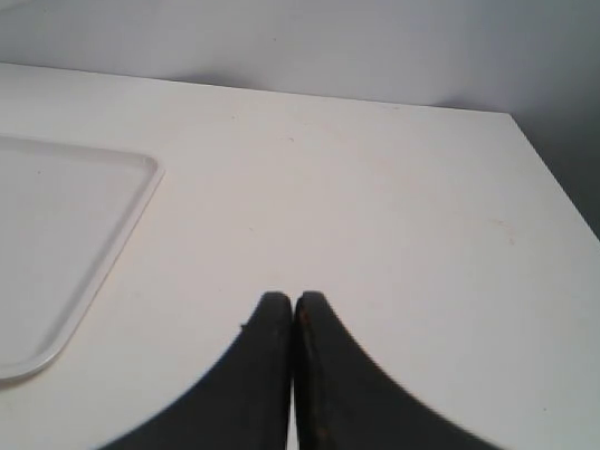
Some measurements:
Query: Would you say the tray at column 18, row 241 or the spot at pixel column 169, row 113 is farther from the camera?
Result: the spot at pixel column 169, row 113
Query: how far is the spot at pixel column 183, row 428 from the tray at column 18, row 241 in real life
I need it in meters.
Result: 0.391 m
Query: Is it the case that the spot at pixel column 434, row 209 lies farther from the camera than the spot at pixel column 183, row 428? Answer yes or no.
Result: yes
